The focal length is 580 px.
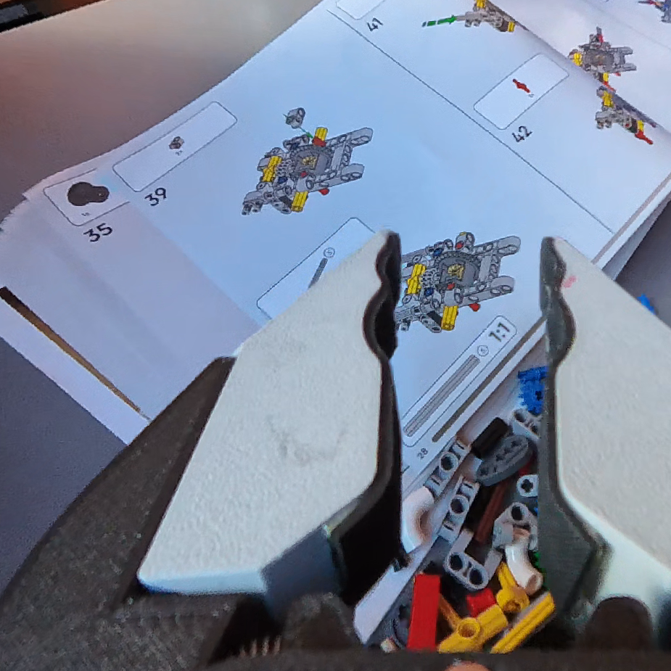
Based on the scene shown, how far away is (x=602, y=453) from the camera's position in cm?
7.2

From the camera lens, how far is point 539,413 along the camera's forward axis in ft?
0.722

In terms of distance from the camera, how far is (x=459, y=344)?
22.7 cm

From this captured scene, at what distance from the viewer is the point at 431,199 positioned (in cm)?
24.8

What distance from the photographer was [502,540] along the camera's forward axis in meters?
0.195

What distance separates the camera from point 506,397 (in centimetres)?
22.7

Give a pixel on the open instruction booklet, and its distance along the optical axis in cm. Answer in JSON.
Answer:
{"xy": [379, 111], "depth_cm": 26.6}

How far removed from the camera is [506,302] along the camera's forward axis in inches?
9.02
